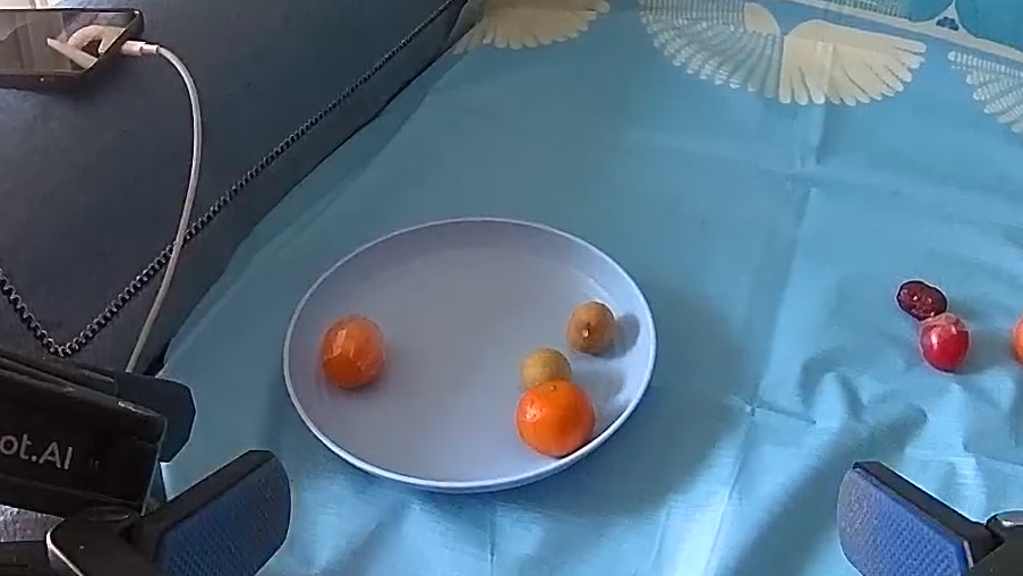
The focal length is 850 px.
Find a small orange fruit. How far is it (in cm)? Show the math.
Location: (556, 417)
Opposite edges: (517, 431), (591, 406)
Size in pixels = √((591 − 517)² + (431 − 406)²) = 78 px
Physical size ≈ 3.8 cm
Depth = focal length × physical size ÷ size in pixels = 850 × 3.8 ÷ 78 = 41.4 cm
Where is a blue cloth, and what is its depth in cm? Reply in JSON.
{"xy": [682, 556], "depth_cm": 37.3}
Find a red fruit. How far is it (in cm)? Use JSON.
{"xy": [940, 336], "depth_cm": 45.5}
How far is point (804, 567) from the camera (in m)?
0.36
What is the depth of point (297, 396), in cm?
41.7
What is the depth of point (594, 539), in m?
0.39
